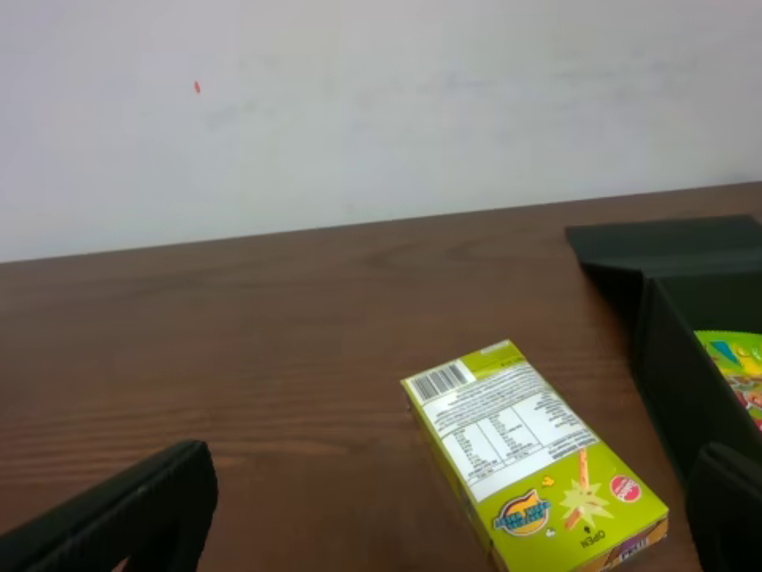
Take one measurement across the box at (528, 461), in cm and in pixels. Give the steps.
Actual span ≈ 7.7 cm
Endpoints: (460, 500), (588, 429)
Span in the image = sqrt((588 - 460)^2 + (500 - 429)^2) = 146 px
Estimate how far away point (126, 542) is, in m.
0.071
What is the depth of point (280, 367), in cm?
39.6
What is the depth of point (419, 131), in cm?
56.8
